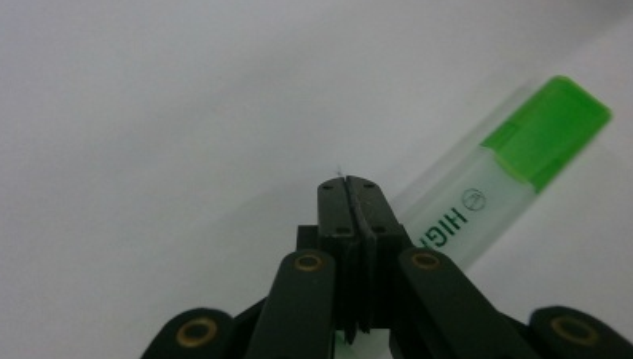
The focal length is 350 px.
Does the spot at pixel (316, 262) appear closer to the camera than the spot at pixel (573, 272) in this picture? Return a boolean.
true
At what distance from the camera does the spot at pixel (0, 251) appear, in millimetres? Tell me briefly.
Somewhere near 129 mm.
Estimate depth: the spot at pixel (334, 133). (in millimetres) Answer in a sentence.
It's roughly 133 mm from the lens.
How far away does the spot at pixel (378, 134) sit from the point where this was shot, in millimetres? Answer in a sentence.
I'd estimate 132 mm.
